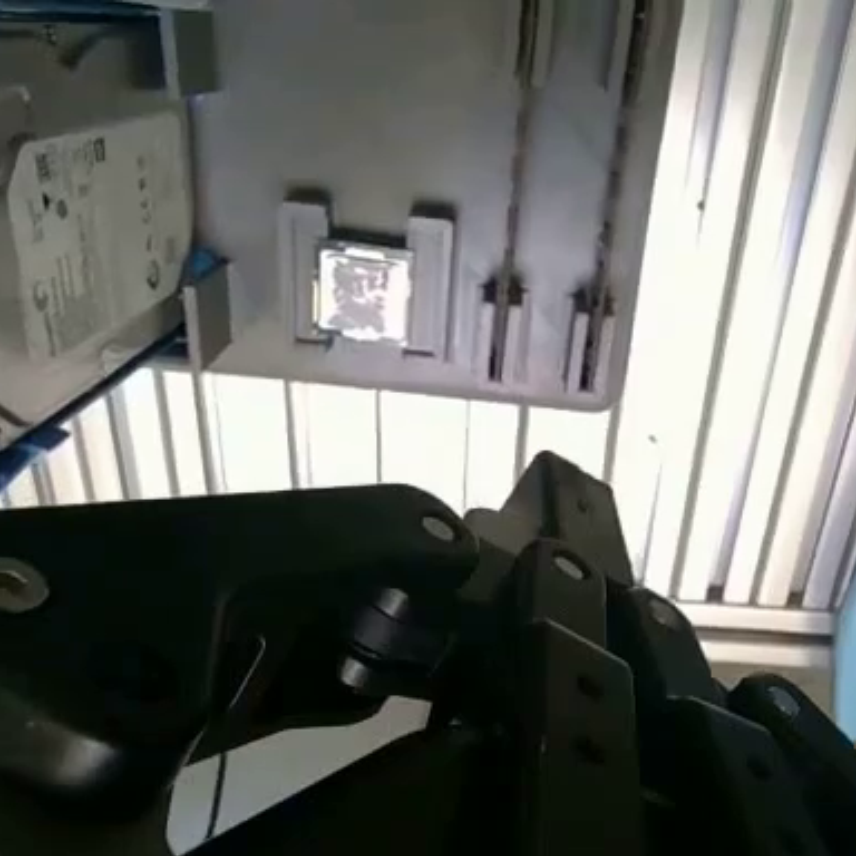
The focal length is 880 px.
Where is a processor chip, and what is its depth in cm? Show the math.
Pixel: (366, 279)
Endpoints: (359, 339), (367, 246)
Size in the image = sqrt((367 - 359)^2 + (339 - 246)^2) = 93 px
Real size: about 3.5 cm
Depth = focal length * real size / size in the image = 880 * 3.5 / 93 = 33.1 cm
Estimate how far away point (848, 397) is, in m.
0.380
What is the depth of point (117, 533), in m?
0.084
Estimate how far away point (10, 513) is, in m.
0.080
